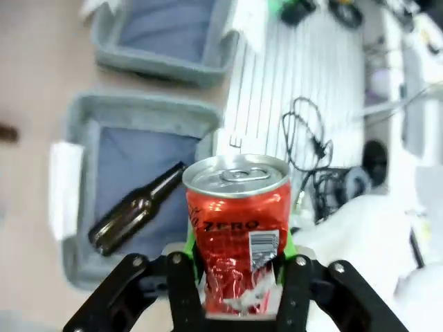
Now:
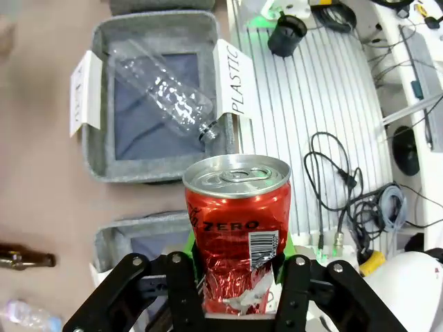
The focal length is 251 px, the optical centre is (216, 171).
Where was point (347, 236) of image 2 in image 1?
[308, 200]
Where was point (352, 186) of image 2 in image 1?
[321, 156]
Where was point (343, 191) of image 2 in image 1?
[312, 157]
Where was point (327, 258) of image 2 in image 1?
hidden
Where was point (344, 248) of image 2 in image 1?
[303, 212]
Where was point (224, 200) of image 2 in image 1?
moved
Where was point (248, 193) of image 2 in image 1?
moved
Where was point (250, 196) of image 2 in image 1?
moved
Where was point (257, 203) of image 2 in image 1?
moved
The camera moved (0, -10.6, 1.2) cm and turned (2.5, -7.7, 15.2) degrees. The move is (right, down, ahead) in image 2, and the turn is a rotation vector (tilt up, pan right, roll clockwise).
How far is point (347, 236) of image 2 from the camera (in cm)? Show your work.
In image 1: (308, 200)
Lens distortion: too large to triangulate
Depth ~ 43.6 cm
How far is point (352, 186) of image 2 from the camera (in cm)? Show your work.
In image 1: (321, 156)
Lens distortion: too large to triangulate
Depth ~ 44.6 cm
